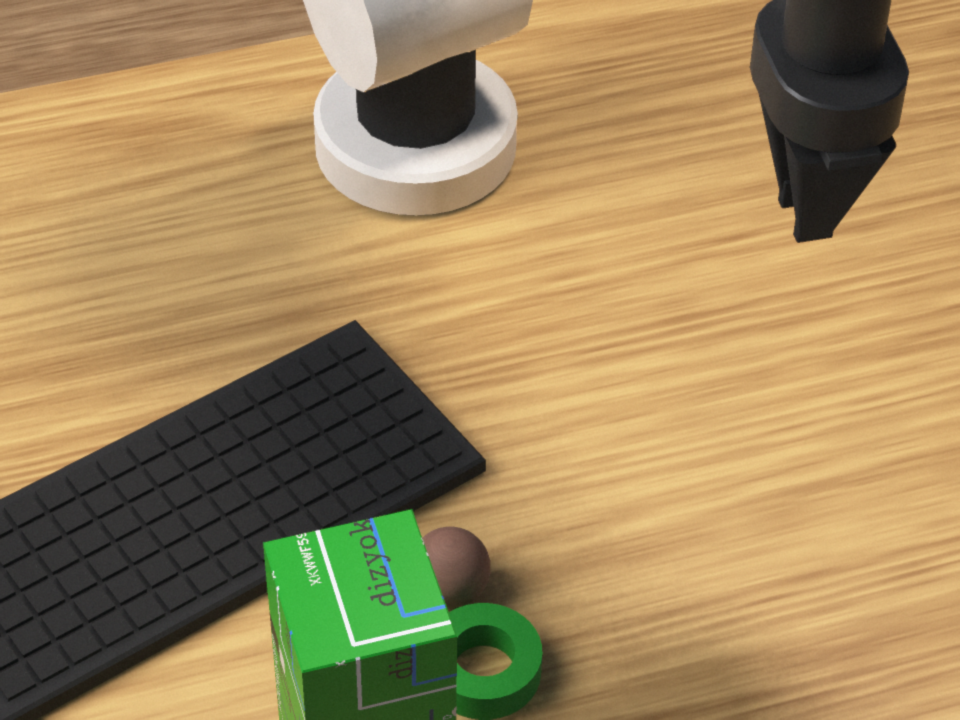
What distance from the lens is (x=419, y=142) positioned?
1.429 m

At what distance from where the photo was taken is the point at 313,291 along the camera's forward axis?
1.399 m

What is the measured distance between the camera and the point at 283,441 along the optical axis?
1.299 m

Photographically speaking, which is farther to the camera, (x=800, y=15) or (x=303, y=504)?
(x=303, y=504)

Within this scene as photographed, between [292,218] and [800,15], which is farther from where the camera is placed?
[292,218]

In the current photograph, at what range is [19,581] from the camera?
1.232m

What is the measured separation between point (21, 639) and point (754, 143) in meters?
0.574

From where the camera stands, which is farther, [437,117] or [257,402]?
[437,117]

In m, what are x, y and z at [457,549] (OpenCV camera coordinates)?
(-0.012, 0.099, 1.218)

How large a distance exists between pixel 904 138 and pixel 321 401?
43.4cm

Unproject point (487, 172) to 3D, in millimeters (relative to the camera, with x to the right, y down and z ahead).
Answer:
(5, -115, 1437)

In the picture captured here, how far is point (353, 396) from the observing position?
52.03 inches

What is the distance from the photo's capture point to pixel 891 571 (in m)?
1.265

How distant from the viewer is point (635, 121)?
1.504m

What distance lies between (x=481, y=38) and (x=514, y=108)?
91mm

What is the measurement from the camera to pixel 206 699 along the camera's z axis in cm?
120.4

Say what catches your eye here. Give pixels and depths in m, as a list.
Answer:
- keyboard [207,511]: 1.265 m

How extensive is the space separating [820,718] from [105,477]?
40.6 centimetres
